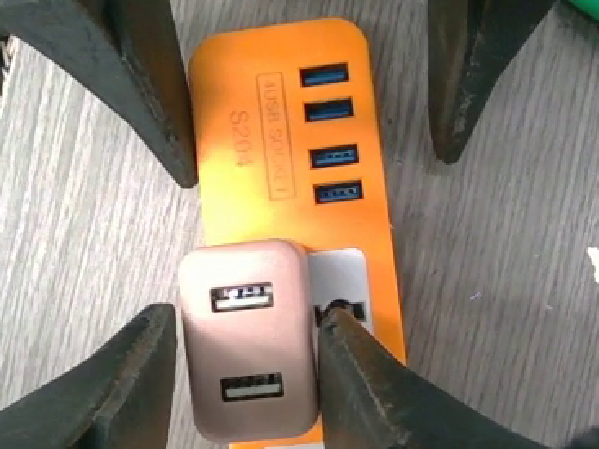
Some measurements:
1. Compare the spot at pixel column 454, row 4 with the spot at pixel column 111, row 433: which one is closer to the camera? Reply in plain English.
Looks like the spot at pixel column 111, row 433.
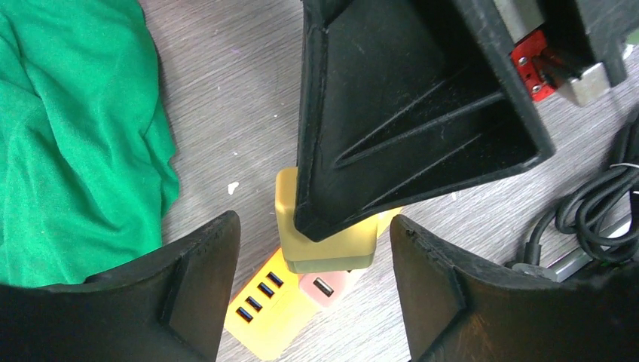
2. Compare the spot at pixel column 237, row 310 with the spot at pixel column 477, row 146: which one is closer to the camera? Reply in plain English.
Looks like the spot at pixel column 477, row 146.
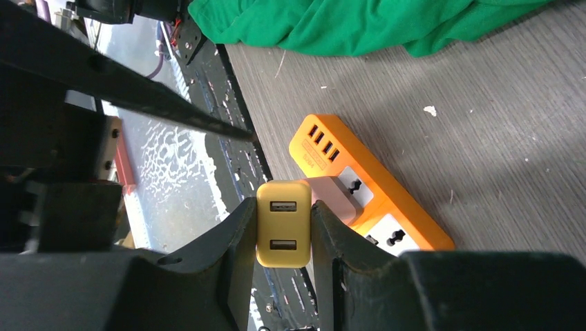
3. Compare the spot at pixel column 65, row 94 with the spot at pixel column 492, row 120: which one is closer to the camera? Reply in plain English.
Looks like the spot at pixel column 65, row 94.
